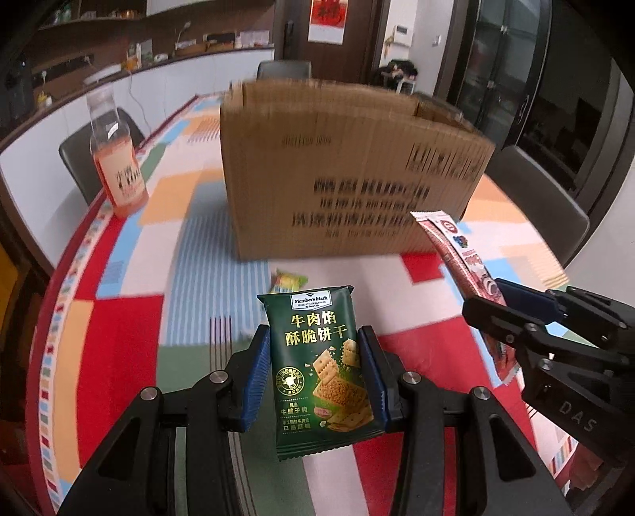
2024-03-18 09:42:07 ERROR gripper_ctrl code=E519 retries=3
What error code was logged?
E519
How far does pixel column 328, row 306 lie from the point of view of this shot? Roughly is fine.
approximately 121mm
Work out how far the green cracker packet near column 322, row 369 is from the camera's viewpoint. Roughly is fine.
approximately 106mm
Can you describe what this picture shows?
Black grippers reach over a table with a colourful patchwork cloth, where a green snack packet, a cardboard box and a bottle sit, while another gripper on the right holds a reddish packet.
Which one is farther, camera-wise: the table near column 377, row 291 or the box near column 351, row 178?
the table
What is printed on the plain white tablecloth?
The tablecloth isn't plain white; it's a multicoloured patchwork pattern.
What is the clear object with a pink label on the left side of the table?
A bottle
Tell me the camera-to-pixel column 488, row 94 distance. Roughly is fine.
approximately 986mm
